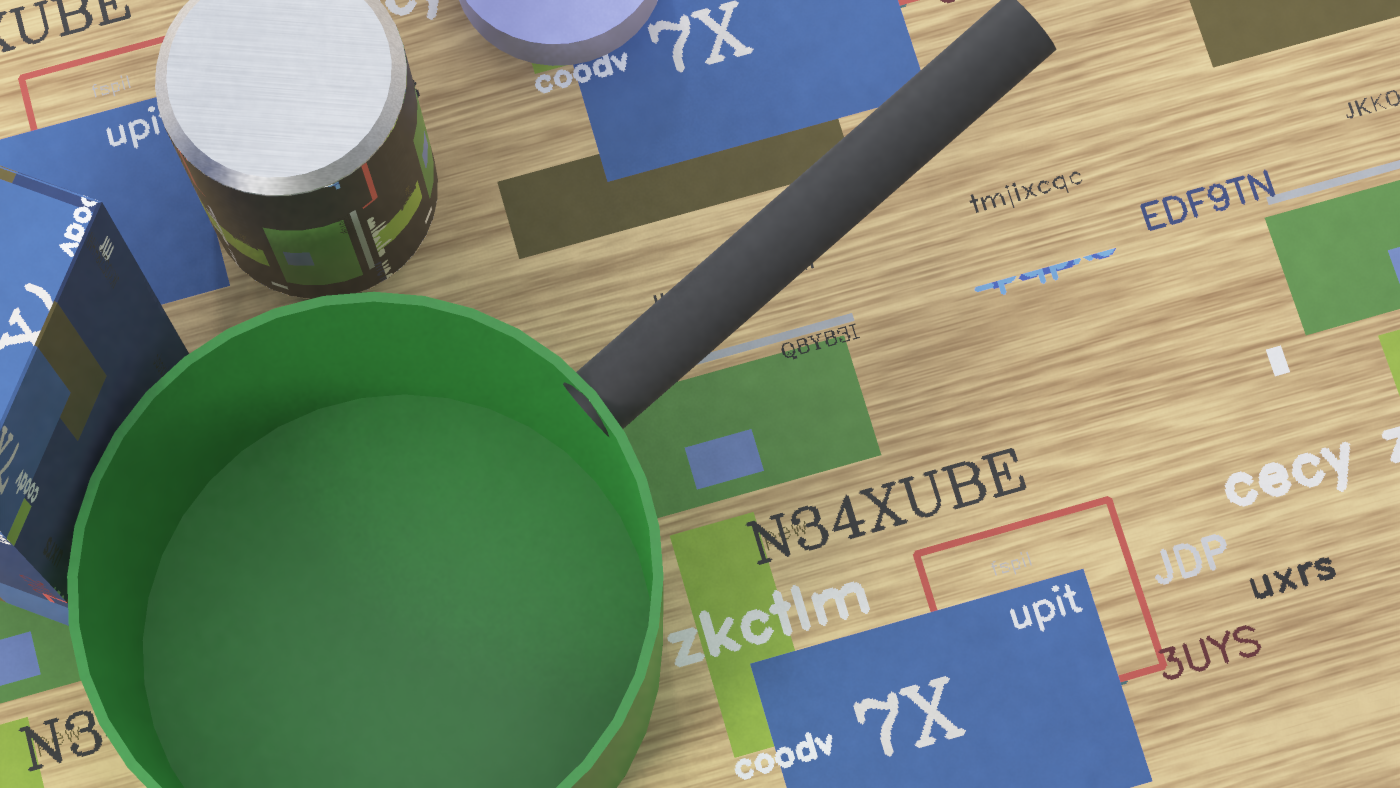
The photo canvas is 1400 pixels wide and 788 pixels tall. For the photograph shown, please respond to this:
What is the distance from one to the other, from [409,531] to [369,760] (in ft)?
0.240

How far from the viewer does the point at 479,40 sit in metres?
1.090

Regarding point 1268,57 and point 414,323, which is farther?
point 1268,57

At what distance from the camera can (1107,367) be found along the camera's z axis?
105.7 cm

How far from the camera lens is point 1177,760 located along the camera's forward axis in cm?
102.3

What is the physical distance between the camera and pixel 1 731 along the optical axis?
1.030 m

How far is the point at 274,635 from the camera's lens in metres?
1.033

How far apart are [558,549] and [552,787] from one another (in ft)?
0.246

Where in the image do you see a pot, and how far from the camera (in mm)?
(435, 510), 1043 mm

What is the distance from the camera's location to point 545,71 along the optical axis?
3.567ft

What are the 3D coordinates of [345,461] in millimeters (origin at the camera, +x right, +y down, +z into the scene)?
(-112, 21, 1048)

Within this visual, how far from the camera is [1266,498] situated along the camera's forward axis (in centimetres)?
104.5

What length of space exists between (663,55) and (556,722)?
0.735 ft

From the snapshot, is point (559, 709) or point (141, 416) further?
point (559, 709)

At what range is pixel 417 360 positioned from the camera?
101.8 cm

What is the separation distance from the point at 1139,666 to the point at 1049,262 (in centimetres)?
13.4

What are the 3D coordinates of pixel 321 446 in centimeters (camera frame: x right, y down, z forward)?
(-12.0, 1.7, 105.0)
